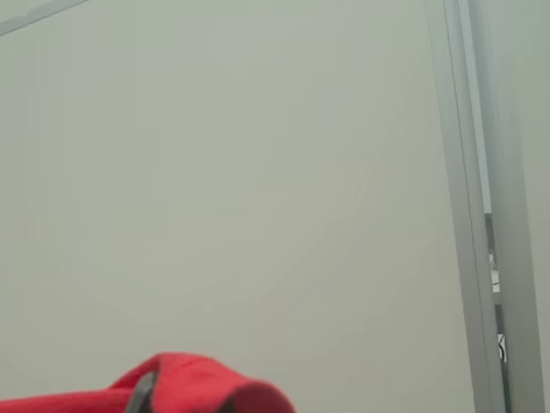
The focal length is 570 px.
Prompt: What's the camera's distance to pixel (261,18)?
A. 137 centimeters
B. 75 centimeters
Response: B.

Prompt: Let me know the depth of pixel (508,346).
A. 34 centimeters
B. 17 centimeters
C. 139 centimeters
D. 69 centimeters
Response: D.

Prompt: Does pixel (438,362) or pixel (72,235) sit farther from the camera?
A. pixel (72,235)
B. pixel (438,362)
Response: A.

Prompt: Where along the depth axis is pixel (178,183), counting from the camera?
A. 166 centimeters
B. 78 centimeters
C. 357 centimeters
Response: B.

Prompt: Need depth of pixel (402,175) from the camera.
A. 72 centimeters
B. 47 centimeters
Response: A.

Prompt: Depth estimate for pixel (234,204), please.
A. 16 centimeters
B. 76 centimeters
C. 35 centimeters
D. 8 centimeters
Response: B.

